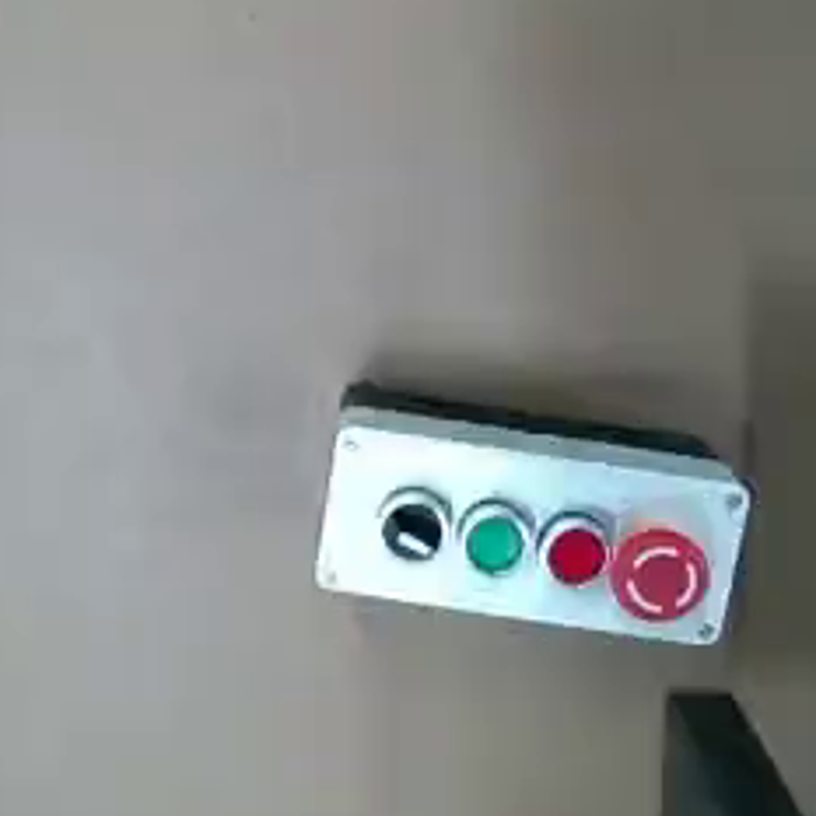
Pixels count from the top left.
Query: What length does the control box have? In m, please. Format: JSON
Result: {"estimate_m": 0.169}
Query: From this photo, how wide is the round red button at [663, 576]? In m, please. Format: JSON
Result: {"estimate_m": 0.037}
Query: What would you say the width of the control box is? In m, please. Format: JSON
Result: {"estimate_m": 0.081}
